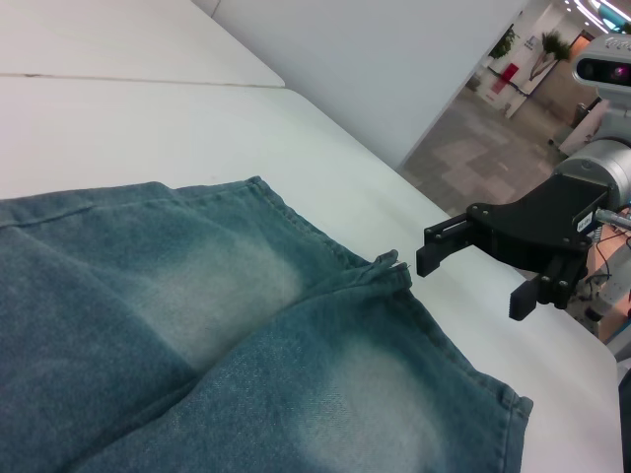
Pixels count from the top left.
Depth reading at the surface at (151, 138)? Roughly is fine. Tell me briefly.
From the lens, the surface at (151, 138) is about 525 mm away.

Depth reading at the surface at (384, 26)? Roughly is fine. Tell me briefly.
From the lens, the surface at (384, 26) is about 847 mm away.

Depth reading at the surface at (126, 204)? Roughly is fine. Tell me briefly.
From the lens, the surface at (126, 204) is about 396 mm away.

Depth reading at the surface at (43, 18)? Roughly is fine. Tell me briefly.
From the lens, the surface at (43, 18) is about 600 mm away.

